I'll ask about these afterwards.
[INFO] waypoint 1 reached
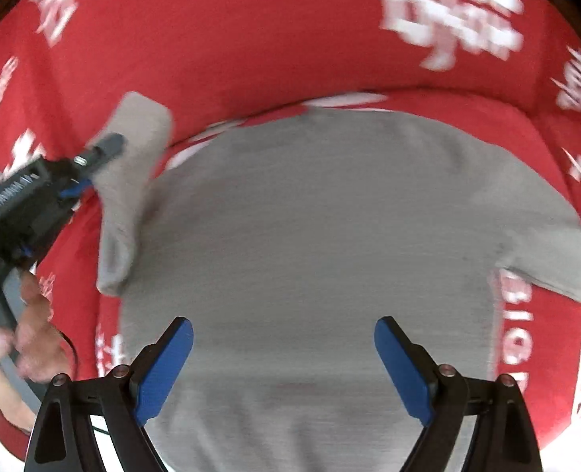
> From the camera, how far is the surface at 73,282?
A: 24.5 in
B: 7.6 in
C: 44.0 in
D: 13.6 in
D
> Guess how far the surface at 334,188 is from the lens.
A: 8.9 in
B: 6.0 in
A
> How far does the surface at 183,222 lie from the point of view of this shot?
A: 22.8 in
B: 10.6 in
B
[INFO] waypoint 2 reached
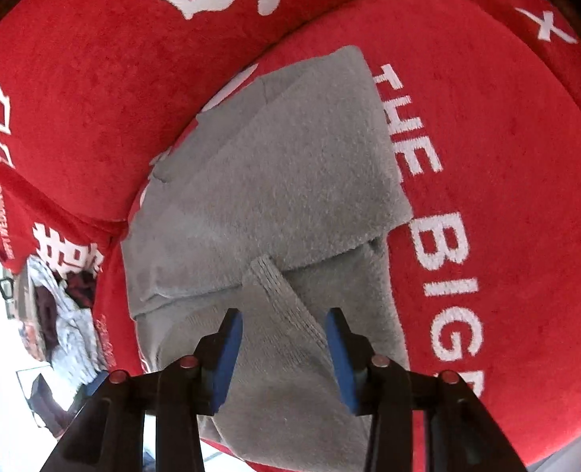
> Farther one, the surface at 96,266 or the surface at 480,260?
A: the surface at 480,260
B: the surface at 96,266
B
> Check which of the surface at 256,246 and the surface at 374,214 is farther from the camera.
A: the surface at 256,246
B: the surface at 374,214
A
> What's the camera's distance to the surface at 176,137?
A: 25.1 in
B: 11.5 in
B
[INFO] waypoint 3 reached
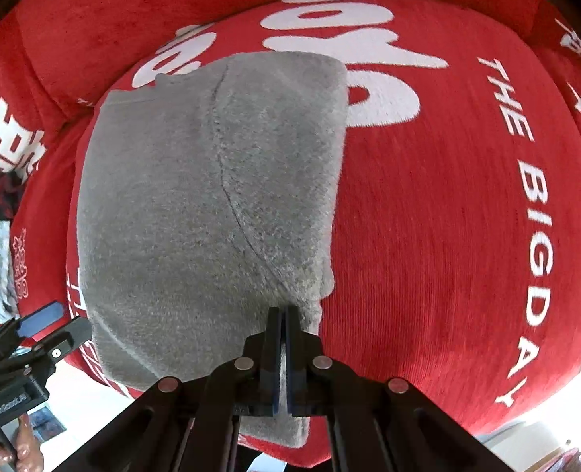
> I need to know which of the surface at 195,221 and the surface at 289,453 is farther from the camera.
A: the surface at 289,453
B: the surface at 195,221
A
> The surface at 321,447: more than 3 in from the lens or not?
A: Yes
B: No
A
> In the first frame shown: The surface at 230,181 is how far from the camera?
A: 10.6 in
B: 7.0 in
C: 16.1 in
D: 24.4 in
A
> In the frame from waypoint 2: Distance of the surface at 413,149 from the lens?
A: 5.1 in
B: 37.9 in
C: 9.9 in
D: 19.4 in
A
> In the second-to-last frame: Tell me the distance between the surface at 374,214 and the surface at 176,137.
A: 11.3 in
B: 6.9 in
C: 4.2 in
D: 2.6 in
A
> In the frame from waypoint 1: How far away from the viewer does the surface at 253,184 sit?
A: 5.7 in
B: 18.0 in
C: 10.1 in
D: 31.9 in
C
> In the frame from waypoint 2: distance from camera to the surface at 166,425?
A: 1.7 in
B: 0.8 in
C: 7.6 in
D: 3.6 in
A
